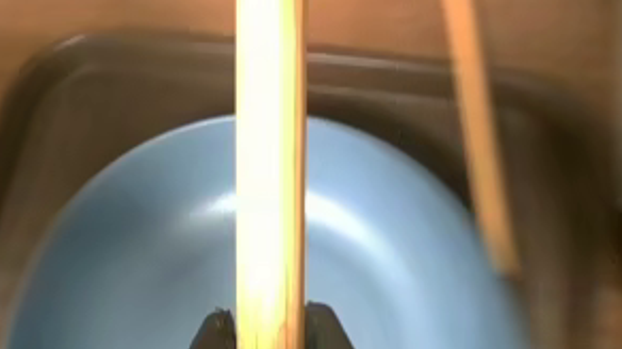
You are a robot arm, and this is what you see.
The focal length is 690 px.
From the viewpoint of this photo, pixel (254,177) is seventy-eight millimetres away.
Relative to the camera, pixel (105,137) sits at a depth of three hundred fifty-eight millimetres.
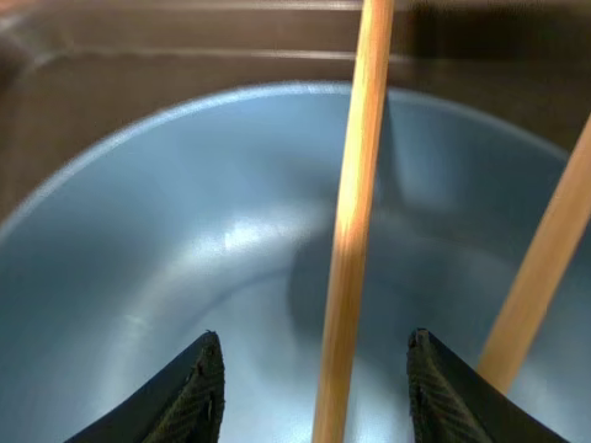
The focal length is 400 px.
From the viewpoint of this photo, pixel (552,68) is one hundred thirty-three millimetres away.
Relative to the camera, pixel (42,233) sits at a depth of one hundred ten millimetres.
